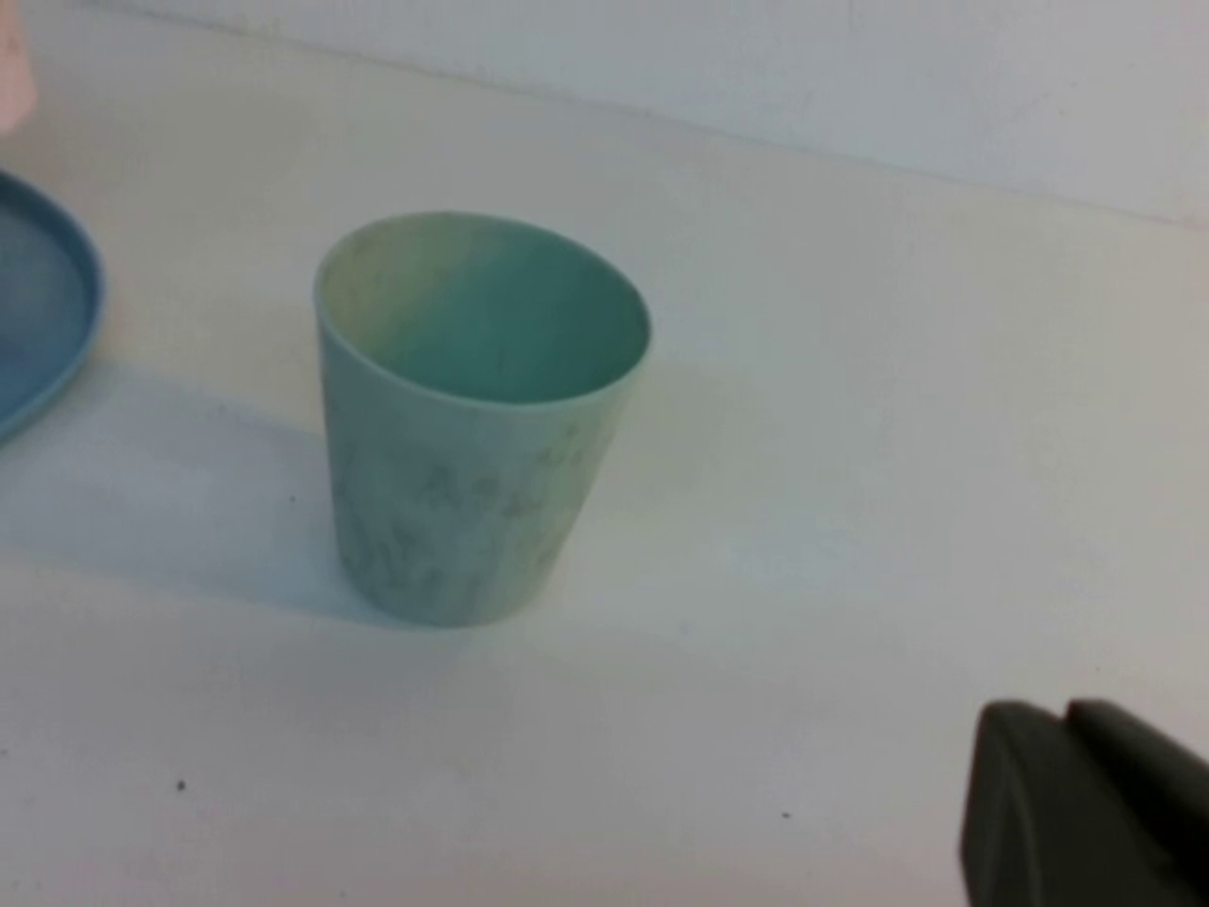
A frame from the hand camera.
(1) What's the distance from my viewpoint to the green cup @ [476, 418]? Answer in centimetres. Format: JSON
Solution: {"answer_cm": 24.1}
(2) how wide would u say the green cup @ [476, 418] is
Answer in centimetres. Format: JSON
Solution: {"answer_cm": 7.1}
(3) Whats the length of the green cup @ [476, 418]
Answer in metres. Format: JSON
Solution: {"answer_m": 0.106}
